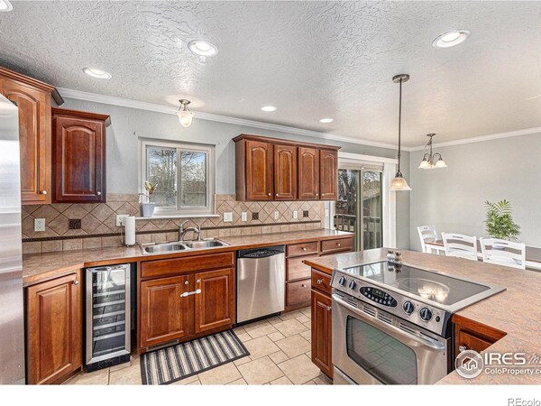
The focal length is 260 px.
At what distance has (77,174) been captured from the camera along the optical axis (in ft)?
7.53

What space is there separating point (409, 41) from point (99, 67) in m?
2.24

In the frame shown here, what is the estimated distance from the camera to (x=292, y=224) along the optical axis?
3.83 m

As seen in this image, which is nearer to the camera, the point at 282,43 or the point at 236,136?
the point at 282,43

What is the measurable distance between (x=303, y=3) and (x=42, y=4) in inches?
53.4

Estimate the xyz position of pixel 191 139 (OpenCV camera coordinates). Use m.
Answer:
(-0.93, -0.75, 3.10)

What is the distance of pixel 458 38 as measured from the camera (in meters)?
1.59

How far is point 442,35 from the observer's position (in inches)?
61.8

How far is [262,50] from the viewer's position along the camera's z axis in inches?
70.0

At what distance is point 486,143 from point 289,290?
12.9 ft

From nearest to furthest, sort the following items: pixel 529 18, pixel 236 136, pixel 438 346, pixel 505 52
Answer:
pixel 438 346 → pixel 529 18 → pixel 505 52 → pixel 236 136

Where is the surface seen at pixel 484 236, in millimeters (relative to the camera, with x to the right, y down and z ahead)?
(3419, 540, 4066)

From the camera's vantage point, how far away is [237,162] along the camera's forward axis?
3.33m

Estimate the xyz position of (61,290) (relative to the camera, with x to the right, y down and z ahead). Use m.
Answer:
(-1.47, 0.62, 1.88)

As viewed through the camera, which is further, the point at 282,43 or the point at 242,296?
the point at 242,296

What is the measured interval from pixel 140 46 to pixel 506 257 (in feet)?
12.3

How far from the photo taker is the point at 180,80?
7.45ft

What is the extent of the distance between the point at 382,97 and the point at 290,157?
129cm

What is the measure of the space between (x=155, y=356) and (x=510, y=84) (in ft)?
12.8

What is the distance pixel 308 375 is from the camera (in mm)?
2018

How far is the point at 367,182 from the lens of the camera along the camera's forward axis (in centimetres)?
476

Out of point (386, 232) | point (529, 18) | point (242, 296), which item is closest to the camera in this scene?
point (529, 18)

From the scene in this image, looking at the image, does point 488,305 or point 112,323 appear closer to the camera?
point 488,305
